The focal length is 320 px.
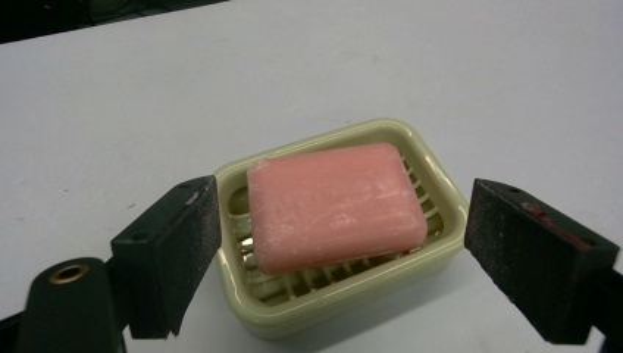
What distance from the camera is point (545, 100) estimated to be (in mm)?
237

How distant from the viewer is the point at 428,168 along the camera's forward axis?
16.9cm

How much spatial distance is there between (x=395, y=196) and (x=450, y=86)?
14.6 centimetres

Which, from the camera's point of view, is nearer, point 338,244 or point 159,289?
point 159,289

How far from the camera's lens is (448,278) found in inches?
6.65

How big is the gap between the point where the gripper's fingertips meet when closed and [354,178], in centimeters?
3.6

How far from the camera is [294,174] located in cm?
14.7

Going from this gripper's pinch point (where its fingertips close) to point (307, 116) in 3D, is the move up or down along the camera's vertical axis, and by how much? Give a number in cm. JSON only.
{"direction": "up", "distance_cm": 5.0}

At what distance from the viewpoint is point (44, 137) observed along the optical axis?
0.21 metres

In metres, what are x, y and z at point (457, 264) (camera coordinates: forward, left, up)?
(0.173, -0.080, -0.047)

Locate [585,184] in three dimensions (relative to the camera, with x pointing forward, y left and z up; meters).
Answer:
(0.200, -0.173, -0.005)

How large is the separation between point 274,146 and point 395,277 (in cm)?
11.5

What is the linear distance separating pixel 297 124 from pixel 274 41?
0.304 ft

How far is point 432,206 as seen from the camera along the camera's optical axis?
16.8cm

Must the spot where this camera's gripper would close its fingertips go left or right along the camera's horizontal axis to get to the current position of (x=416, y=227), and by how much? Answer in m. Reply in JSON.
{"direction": "right", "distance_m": 0.036}

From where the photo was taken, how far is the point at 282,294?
0.14m

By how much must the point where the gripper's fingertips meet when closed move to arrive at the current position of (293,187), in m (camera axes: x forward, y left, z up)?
(0.030, 0.018, 0.003)

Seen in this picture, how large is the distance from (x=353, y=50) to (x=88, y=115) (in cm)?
20.6

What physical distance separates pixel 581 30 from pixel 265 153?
312 mm

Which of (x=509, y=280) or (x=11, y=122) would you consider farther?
(x=11, y=122)

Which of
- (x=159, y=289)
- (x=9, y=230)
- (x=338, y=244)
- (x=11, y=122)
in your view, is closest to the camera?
(x=159, y=289)

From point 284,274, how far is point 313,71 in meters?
0.17

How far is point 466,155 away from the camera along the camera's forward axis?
0.21 m

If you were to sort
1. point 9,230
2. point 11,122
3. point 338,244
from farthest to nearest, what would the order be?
point 11,122, point 9,230, point 338,244

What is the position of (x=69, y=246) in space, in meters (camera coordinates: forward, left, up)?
(0.176, 0.135, -0.039)

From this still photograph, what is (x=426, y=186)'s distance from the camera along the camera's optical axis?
0.558 ft
